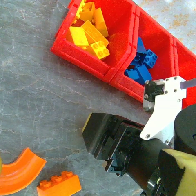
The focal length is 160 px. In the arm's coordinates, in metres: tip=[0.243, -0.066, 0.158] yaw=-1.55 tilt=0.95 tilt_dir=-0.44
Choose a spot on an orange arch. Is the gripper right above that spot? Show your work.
Orange arch: at (18, 172)
Spot straight below the gripper: (24, 159)
Gap right in the image ≈ -0.005 m
Gap up in the image ≈ -0.015 m
Image right, in the arm's axes = (cos(yaw), sin(yaw)) = (cos(-1.55), sin(-1.55)) = (0.021, -1.000)
Image up, in the arm's axes = (-sin(yaw), cos(yaw)) = (1.000, 0.021)
Move = gap right × image right + gap up × image up = -0.005 × (0.021, -1.000) + (-0.015) × (1.000, 0.021) = (-0.015, 0.005) m
New position = tip + move = (0.243, -0.066) + (-0.015, 0.005) = (0.228, -0.061) m
Length of the move = √((-0.015)² + 0.005²) = 0.016 m
Lined up (within 0.02 m)? 0.016 < 0.02, so yes
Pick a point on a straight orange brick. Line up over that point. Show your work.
Straight orange brick: at (59, 185)
Spot straight below the gripper: (24, 159)
Gap right in the image ≈ 0.042 m
Gap up in the image ≈ -0.031 m
Image right, in the arm's axes = (cos(yaw), sin(yaw)) = (cos(-1.55), sin(-1.55)) = (0.021, -1.000)
Image up, in the arm's axes = (-sin(yaw), cos(yaw)) = (1.000, 0.021)
Move = gap right × image right + gap up × image up = 0.042 × (0.021, -1.000) + (-0.031) × (1.000, 0.021) = (-0.030, -0.043) m
New position = tip + move = (0.243, -0.066) + (-0.030, -0.043) = (0.213, -0.109) m
Length of the move = √((-0.030)² + (-0.043)²) = 0.052 m
Lined up to begin with (within 0.02 m)? 0.052 ≥ 0.02, so no
